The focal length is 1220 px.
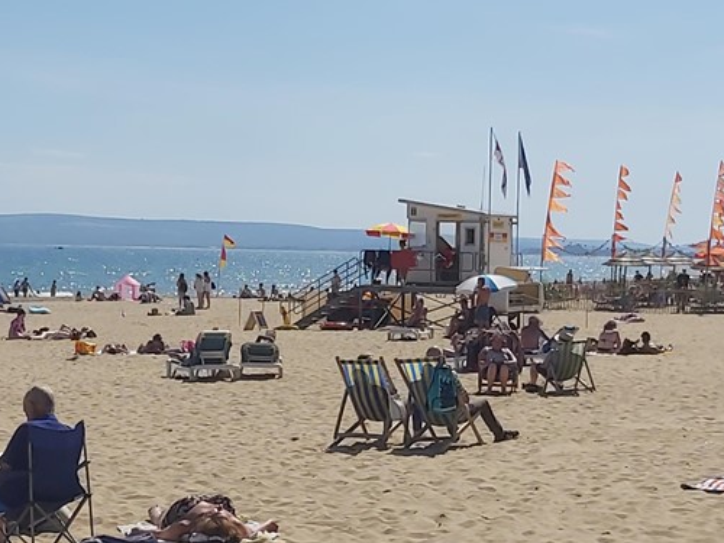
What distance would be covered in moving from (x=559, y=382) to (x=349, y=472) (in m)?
5.27

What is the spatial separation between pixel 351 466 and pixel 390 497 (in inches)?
46.9

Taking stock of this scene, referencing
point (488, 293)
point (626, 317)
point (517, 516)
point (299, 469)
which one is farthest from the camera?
point (626, 317)

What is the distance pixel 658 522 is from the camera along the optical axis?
6934mm

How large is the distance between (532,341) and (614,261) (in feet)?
70.2

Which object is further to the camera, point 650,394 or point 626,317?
point 626,317

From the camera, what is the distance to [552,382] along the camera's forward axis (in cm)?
1343

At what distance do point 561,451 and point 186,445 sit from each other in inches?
120

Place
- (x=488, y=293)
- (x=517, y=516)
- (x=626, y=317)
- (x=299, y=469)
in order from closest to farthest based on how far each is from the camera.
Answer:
1. (x=517, y=516)
2. (x=299, y=469)
3. (x=488, y=293)
4. (x=626, y=317)

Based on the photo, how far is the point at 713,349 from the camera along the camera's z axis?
19702 millimetres

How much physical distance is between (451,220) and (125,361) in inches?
416

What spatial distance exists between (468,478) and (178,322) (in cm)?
2165

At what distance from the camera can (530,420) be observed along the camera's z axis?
11.4 metres

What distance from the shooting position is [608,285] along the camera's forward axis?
37.2m

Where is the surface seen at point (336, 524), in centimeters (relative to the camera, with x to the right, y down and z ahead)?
(-15, 146, 700)

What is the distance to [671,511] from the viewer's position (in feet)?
23.6

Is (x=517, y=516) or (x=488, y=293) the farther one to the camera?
(x=488, y=293)

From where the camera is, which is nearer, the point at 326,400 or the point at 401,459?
the point at 401,459

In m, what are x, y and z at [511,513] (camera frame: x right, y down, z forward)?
(0.90, 1.44, 7.27)

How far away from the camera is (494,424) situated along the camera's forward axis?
33.3 feet

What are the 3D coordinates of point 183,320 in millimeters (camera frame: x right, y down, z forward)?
(-4427, 1219, 30120)

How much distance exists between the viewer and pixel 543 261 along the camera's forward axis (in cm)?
3066

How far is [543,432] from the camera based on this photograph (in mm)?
10625
